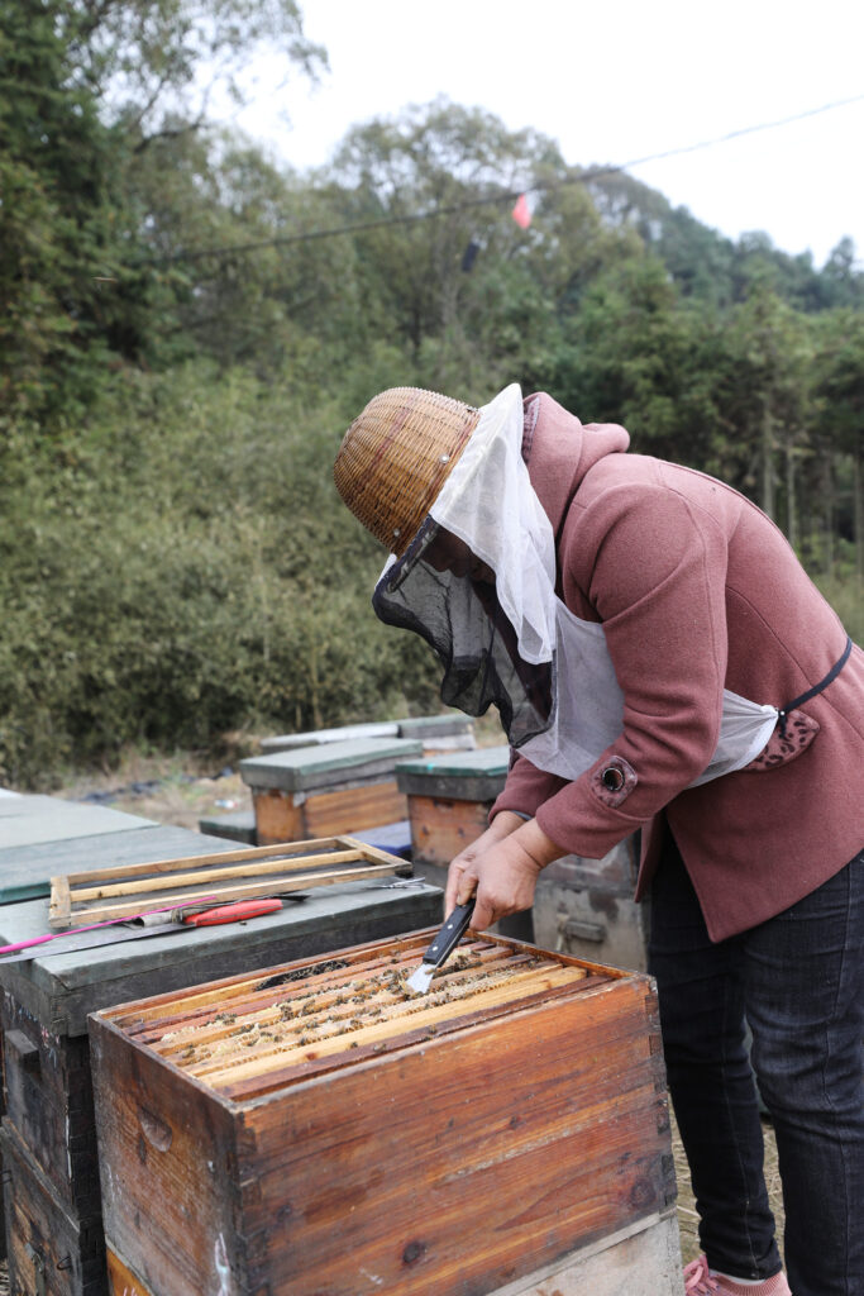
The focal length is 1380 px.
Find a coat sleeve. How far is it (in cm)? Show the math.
Position in the image: (648, 657)
Opposite edges: (604, 854), (668, 489)
Apparent size = sqrt((668 - 604)^2 + (854 - 489)^2) = 371 px
Actual size: about 43.1 cm
Distance from the camera = focal length * actual size / apparent size = 1380 * 43.1 / 371 = 160.3 cm
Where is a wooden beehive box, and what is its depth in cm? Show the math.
Position in the image: (327, 789)
Opposite edges: (253, 804), (421, 753)
Apparent size = sqrt((421 - 253)^2 + (804 - 753)^2) = 176 px
Actual size: about 43.5 cm
Distance from the camera = focal length * actual size / apparent size = 1380 * 43.5 / 176 = 341.1 cm
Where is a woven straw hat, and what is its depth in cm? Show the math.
Position in the image: (400, 461)
Opposite edges: (367, 529), (435, 392)
Apparent size = sqrt((435 - 367)^2 + (529 - 392)^2) = 153 px
Actual size: about 18.5 cm
Distance from the camera = focal length * actual size / apparent size = 1380 * 18.5 / 153 = 166.9 cm
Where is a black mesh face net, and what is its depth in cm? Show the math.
Position in the image: (468, 641)
Opposite edges: (397, 560), (543, 732)
Apparent size = sqrt((543 - 397)^2 + (732 - 560)^2) = 226 px
Actual size: about 28.5 cm
Distance from the camera = focal length * actual size / apparent size = 1380 * 28.5 / 226 = 174.0 cm
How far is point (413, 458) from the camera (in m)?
1.654
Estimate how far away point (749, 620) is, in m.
1.699
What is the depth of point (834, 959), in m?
1.716
